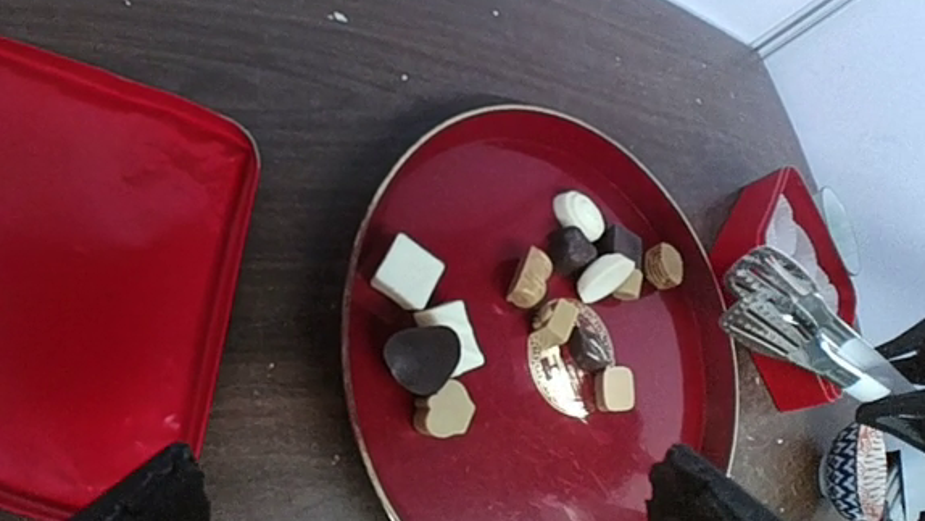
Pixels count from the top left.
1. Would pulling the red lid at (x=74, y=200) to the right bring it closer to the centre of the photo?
Yes
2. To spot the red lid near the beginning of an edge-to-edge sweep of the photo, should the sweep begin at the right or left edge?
Left
